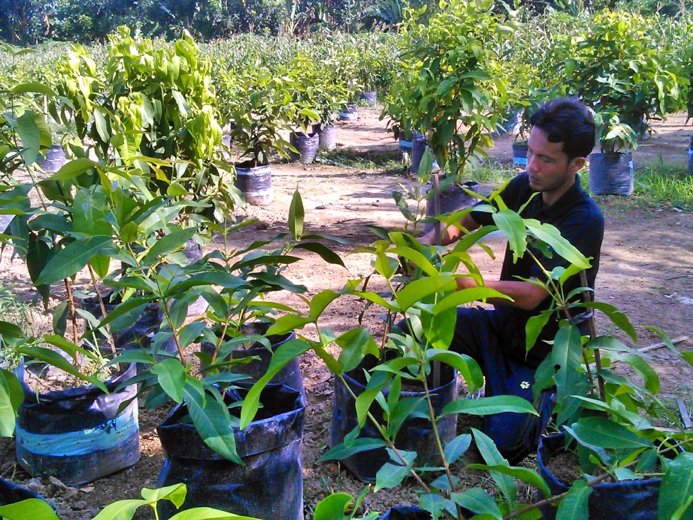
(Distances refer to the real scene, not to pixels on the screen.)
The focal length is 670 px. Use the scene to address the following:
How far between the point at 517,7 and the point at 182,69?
409 centimetres

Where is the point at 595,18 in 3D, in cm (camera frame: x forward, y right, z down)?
(641, 240, -233)

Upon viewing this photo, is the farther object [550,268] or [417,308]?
[550,268]

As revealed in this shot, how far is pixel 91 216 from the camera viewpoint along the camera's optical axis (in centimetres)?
142

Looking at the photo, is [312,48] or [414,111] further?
[312,48]

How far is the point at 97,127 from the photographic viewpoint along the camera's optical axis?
290 cm

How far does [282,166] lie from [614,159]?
164 inches

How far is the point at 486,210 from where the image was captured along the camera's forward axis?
3.33ft

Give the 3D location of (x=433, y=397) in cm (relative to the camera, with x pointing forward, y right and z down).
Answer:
(216, 28, 45)

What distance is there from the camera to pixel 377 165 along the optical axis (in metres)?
8.51

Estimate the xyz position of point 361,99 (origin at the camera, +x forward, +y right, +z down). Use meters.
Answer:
(14.91, 0.33, -3.56)

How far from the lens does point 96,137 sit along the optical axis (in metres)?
3.21

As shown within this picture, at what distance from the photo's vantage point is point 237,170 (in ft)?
21.4

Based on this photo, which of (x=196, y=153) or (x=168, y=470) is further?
(x=196, y=153)

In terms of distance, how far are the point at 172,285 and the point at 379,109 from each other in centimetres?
1378

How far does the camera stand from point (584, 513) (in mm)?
964

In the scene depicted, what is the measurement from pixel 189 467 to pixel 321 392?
1.23 metres

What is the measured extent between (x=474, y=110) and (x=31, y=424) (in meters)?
4.48

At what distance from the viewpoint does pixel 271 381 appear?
243 centimetres

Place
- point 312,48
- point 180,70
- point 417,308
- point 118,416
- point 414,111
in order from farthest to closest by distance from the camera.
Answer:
point 312,48, point 414,111, point 180,70, point 118,416, point 417,308

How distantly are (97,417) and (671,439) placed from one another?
181cm

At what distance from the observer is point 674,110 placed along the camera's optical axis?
6.64 m

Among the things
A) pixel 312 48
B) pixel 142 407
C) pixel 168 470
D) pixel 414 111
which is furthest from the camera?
pixel 312 48
